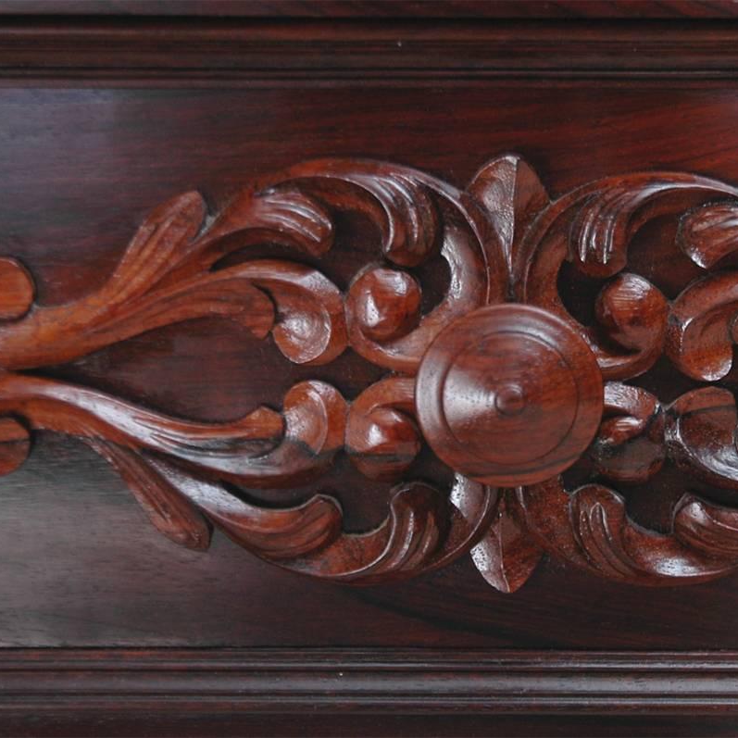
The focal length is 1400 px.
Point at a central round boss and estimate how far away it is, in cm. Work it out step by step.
Position in the image: (508, 394)
Opposite edges: (416, 395), (601, 394)
Size in the image = sqrt((601 - 416)^2 + (395 - 394)^2) = 185 px
Actual size ≈ 4.9 cm
Distance from the camera = focal length * actual size / size in the image = 1400 * 4.9 / 185 = 37.1 cm
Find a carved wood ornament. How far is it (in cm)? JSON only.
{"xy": [498, 376], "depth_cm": 36.4}
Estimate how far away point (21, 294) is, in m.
0.388
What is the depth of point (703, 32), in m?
0.364
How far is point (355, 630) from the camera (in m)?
0.418
